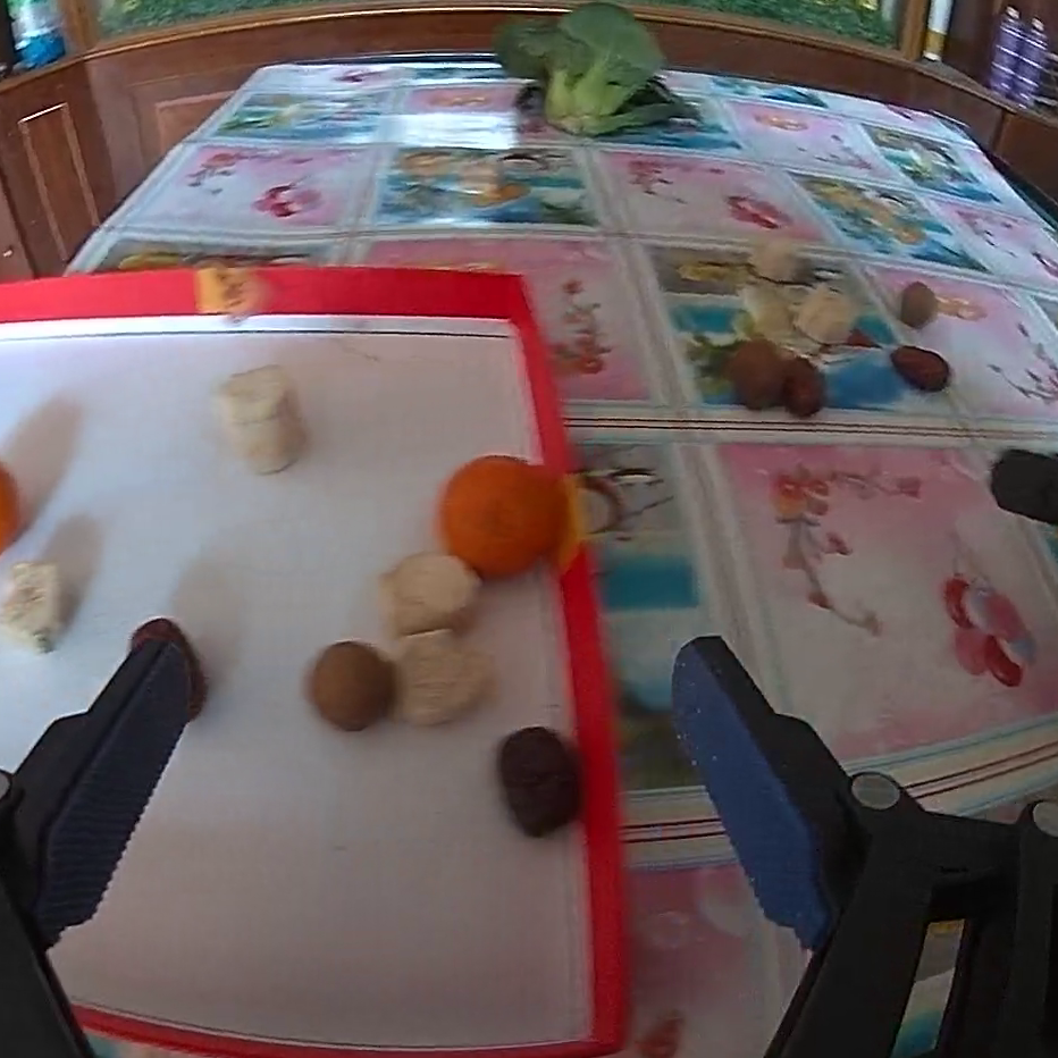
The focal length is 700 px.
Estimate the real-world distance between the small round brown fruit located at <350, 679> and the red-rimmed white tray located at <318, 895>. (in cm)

I get 5.1 centimeters.

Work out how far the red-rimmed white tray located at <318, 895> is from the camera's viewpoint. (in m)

The camera is 0.131 meters from the red-rimmed white tray located at <318, 895>.

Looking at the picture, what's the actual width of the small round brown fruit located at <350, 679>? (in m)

I'd estimate 0.020 meters.

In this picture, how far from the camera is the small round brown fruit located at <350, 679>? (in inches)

Close to 6.0 inches.

